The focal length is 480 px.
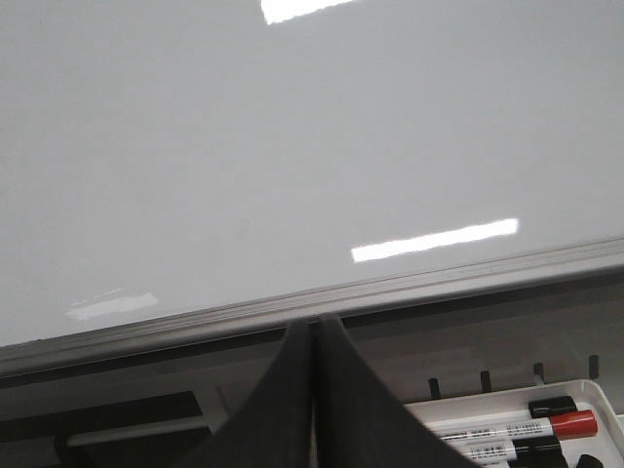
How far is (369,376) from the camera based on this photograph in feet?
0.280

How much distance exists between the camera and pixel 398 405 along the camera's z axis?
0.252 ft

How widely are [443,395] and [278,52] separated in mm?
294

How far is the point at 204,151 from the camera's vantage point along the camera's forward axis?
13.29 inches

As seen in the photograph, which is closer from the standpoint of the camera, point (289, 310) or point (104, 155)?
point (289, 310)

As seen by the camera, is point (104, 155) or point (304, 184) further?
point (104, 155)

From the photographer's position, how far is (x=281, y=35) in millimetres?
333

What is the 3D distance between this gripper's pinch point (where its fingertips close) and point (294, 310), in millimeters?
198

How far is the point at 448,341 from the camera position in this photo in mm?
352

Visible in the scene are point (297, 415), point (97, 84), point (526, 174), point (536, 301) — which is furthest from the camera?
point (97, 84)

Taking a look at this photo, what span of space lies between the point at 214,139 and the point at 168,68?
0.211 ft

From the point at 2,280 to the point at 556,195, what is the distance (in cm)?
39.1

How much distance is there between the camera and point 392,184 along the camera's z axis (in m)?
0.313

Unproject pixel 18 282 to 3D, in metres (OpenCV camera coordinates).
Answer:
(-0.220, 0.043, 0.356)

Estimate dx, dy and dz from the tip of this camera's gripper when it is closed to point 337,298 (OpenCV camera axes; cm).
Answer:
(1.3, 1.7, 19.2)

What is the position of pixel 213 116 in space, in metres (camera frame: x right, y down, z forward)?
(-0.073, -0.076, 0.338)

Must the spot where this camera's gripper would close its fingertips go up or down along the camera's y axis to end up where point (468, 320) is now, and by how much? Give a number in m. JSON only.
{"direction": "down", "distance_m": 0.034}

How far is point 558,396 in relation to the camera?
0.373m

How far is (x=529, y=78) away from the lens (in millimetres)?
302

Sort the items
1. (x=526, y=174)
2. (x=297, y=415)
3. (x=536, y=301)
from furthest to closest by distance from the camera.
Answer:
(x=536, y=301) → (x=526, y=174) → (x=297, y=415)

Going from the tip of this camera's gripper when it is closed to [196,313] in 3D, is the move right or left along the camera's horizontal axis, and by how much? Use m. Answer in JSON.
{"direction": "left", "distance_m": 0.083}

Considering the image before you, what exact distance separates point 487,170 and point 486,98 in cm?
4.6

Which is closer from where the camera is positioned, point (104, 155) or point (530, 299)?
point (530, 299)

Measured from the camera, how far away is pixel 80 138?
14.05 inches

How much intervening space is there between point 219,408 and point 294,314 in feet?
0.459

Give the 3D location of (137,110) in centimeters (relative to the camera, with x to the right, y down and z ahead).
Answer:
(-13.0, -8.2, 35.0)

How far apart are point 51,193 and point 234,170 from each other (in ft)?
0.469
